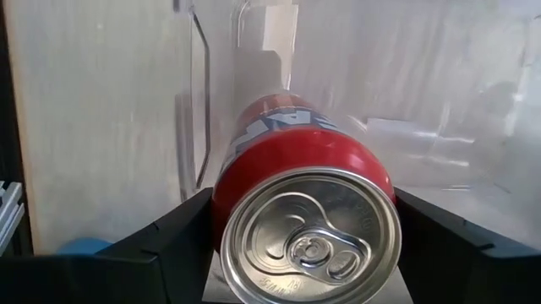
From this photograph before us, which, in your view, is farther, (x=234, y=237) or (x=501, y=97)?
(x=501, y=97)

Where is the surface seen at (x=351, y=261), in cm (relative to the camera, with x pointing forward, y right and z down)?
(9.0, 2.5, 3.6)

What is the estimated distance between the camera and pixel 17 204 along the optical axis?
0.22 m

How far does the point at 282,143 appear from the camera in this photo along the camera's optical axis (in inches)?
3.51

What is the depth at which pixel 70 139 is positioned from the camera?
8.22 inches

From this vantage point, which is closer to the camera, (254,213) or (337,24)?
(254,213)

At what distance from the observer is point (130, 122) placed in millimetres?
208

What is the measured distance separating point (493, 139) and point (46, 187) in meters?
0.37

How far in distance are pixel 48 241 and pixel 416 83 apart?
0.33 metres

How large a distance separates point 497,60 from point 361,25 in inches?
4.46

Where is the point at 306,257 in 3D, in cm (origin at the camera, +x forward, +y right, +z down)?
(8.9, 1.0, 3.4)

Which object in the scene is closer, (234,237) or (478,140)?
(234,237)

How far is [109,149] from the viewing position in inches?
8.40

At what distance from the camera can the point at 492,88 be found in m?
0.22

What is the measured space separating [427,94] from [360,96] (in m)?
0.05

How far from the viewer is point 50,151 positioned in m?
0.21

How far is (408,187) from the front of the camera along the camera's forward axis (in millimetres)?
240

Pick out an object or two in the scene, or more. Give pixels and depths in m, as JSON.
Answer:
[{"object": "red soda can", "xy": [304, 194], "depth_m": 0.084}]
